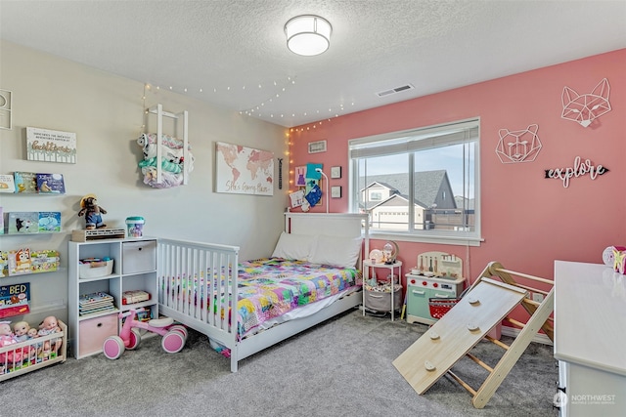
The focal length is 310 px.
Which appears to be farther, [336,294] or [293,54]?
[336,294]

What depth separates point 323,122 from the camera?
13.8 feet

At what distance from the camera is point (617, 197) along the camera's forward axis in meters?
2.37

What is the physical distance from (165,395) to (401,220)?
2792 mm

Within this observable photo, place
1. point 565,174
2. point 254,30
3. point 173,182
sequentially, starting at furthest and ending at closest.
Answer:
point 173,182, point 565,174, point 254,30

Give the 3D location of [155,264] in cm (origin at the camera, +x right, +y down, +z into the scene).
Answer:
(-144, 51, 282)

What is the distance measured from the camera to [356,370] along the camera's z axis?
2197 millimetres

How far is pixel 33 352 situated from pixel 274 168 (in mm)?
2994

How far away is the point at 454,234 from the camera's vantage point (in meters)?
3.24

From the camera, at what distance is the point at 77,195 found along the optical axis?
2580mm

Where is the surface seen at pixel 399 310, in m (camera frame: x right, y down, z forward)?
(0.94, 1.10, 3.37)

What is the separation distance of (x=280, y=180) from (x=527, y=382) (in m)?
3.37

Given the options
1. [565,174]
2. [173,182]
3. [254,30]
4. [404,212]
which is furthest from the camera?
[404,212]

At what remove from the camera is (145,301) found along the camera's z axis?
9.09ft

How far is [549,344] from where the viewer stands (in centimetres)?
260

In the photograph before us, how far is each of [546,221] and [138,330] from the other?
11.7ft

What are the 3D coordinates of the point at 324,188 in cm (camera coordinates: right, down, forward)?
(15, -26, 418)

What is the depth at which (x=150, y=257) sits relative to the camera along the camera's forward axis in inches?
110

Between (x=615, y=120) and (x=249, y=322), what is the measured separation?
317 centimetres

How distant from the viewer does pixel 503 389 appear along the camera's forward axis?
1.96m

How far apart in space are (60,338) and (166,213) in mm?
1318

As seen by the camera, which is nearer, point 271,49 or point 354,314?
point 271,49

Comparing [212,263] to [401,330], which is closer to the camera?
[212,263]
